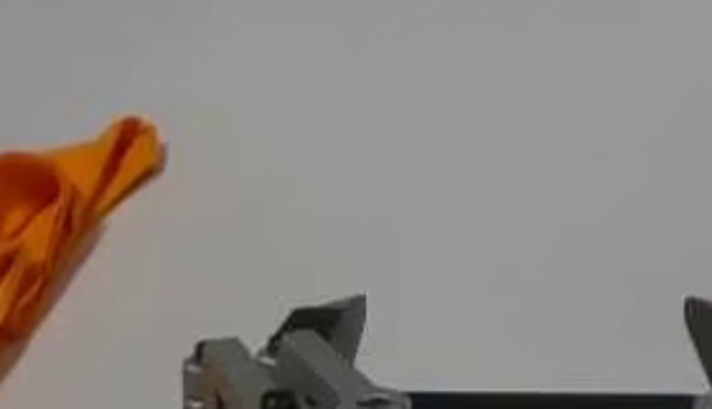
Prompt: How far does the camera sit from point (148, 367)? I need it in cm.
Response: roughly 34.6 cm

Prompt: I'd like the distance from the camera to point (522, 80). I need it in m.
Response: roughly 0.390 m

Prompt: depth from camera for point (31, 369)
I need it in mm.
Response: roughly 369 mm

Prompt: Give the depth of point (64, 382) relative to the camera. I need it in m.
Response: roughly 0.357 m

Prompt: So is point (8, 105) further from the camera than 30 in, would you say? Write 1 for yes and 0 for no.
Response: 0

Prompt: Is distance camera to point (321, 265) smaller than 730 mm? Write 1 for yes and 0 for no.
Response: 1

